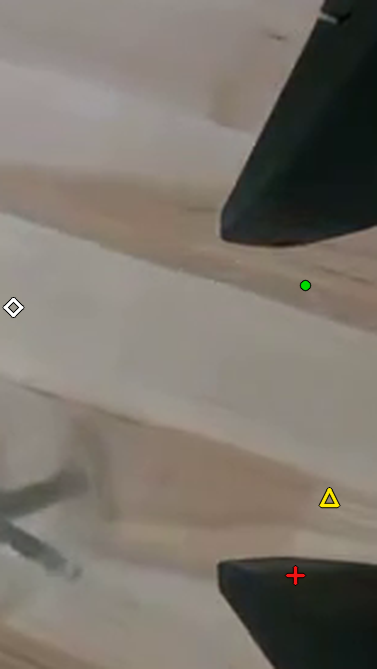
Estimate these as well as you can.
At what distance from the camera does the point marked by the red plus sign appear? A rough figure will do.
89 mm
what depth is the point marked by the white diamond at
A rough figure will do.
244 mm
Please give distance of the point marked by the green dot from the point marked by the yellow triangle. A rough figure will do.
65 mm
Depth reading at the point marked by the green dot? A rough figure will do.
249 mm
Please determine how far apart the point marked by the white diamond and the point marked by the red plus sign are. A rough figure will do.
173 mm
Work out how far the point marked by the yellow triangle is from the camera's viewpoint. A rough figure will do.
230 mm
